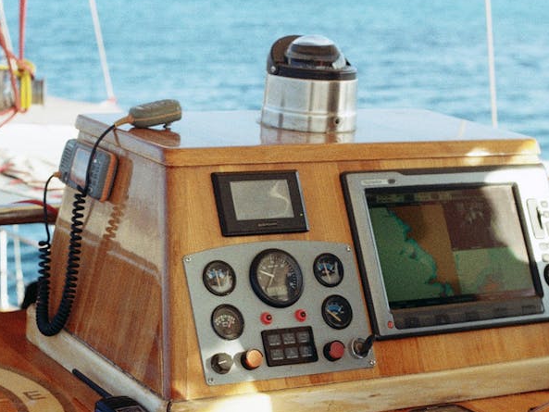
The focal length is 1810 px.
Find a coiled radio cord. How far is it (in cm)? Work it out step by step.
Position in the image: (72, 254)
Endpoints: (43, 335), (112, 124)
Apparent size = √((112 − 43)² + (335 − 124)²) = 222 px
Real size ≈ 32.4 cm
Depth = focal length × real size ÷ apparent size = 1810 × 32.4 ÷ 222 = 264.2 cm
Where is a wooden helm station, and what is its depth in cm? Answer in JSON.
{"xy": [307, 276], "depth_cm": 249.5}
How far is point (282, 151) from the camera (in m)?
2.508
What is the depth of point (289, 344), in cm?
246.1
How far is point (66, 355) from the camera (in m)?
2.644
